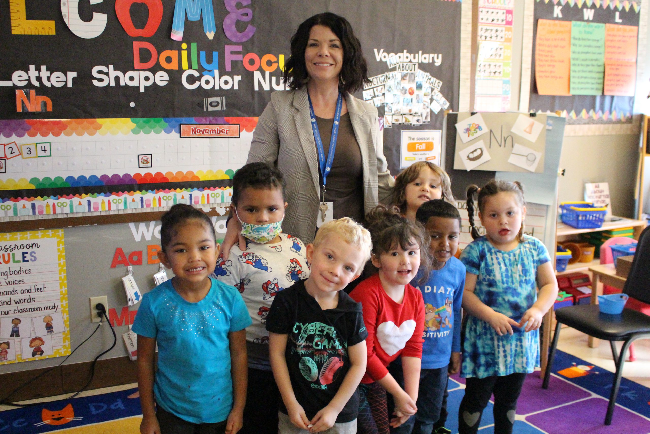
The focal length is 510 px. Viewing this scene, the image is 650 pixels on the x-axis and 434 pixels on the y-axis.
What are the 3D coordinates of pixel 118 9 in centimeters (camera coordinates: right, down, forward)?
(-101, -101, 250)

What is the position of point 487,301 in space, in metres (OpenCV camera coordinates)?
(0.60, 0.31, 1.88)

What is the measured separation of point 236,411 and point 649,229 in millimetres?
2439

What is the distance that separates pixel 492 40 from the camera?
3.49 metres

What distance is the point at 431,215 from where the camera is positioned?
1719 millimetres

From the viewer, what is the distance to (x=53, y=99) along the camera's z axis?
8.07 feet

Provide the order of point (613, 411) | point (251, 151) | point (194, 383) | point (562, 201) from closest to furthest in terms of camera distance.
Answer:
point (194, 383), point (251, 151), point (613, 411), point (562, 201)

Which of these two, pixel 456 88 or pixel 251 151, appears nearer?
pixel 251 151

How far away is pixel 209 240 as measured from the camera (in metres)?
1.38

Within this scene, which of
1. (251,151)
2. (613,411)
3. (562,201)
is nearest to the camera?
(251,151)

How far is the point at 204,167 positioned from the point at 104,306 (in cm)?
90

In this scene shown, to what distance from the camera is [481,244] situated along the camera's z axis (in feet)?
6.27

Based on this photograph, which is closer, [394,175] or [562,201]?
[394,175]

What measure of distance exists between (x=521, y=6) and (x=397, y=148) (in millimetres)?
1407

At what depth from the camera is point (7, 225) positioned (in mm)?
2484

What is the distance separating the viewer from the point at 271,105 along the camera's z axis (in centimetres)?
181

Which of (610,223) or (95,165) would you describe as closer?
(95,165)

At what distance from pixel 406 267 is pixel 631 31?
146 inches

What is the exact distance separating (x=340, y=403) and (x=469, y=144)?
74.2 inches

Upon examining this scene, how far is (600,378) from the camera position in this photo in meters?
2.88

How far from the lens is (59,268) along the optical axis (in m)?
2.61

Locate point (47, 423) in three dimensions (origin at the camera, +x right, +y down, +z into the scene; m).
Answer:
(-1.29, 0.96, 2.38)

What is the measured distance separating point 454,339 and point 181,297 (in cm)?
97
